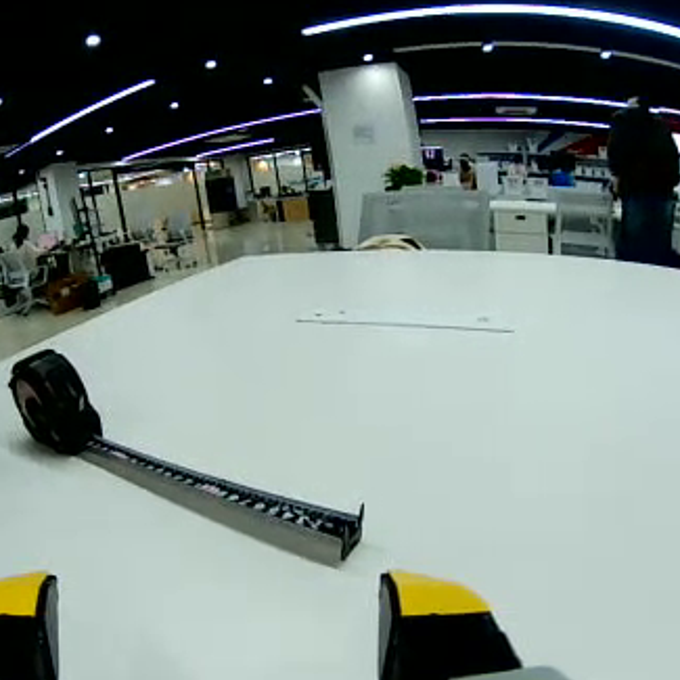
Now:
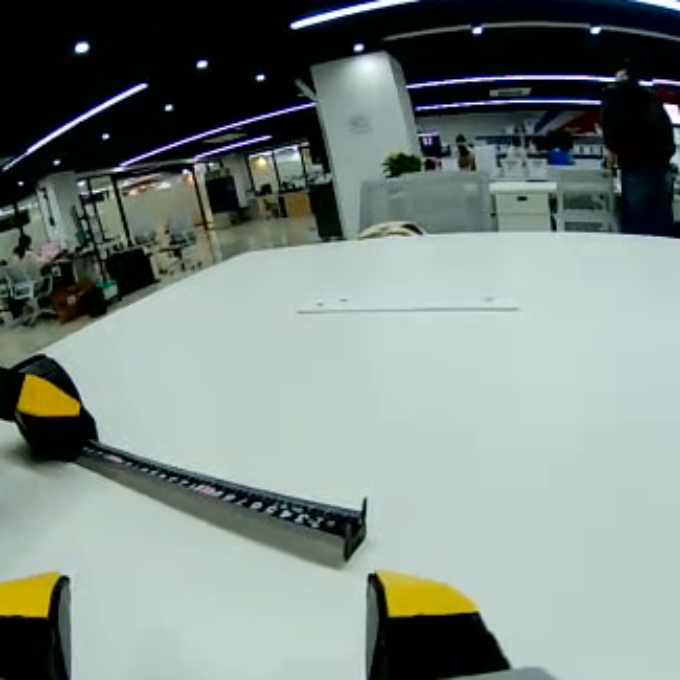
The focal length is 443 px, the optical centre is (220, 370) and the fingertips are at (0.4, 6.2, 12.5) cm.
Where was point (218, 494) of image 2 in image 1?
[222, 494]
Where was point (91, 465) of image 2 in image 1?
[95, 460]
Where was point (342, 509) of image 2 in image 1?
[340, 512]
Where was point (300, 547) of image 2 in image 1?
[299, 547]
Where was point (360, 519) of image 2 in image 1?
[357, 523]
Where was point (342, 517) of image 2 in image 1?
[340, 520]
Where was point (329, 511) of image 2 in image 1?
[328, 514]
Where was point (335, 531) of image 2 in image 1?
[334, 533]
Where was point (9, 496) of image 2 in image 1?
[12, 489]
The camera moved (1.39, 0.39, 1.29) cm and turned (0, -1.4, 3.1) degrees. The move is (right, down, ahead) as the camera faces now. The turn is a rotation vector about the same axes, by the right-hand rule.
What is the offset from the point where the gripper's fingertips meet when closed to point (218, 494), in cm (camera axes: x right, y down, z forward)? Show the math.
Match in image 1: (222, 494)
Lens distortion: small
With the camera's turn undone = (222, 494) rotated by (0, 1.4, -3.1) degrees = (240, 493)
Shift in x = 240 - 218 = 22 px
Pixels from centre = 240 - 220 = 20 px
Depth = (focal length * move right - pixels from centre * move ahead) / shift = (443 * 1.39 - 20 * 1.29) / 22 = (615.77 - 25.8) / 22 = 589.97 / 22 = 26.8 cm
Right of the camera ~ -0.1 cm
Down from the camera ~ 7.7 cm
From the fingertips = (right, down, depth) - fingertips = (-0.1, 7.7, 26.8) - (0.4, 6.2, 12.5) = (-0.5, 1.5, 14.3) cm
Is that point where the fingertips would close? no
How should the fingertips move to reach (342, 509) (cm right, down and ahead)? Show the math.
Match in image 1: (340, 512)
Lens distortion: too large to triangulate
Estimated depth ~ 21.4 cm
Right of the camera ~ 6.2 cm
Down from the camera ~ 7.1 cm
From the fingertips = (right, down, depth) - fingertips = (6.2, 7.1, 21.4) - (0.4, 6.2, 12.5) = (5.8, 0.9, 8.9) cm
Is that point where the fingertips would close? no
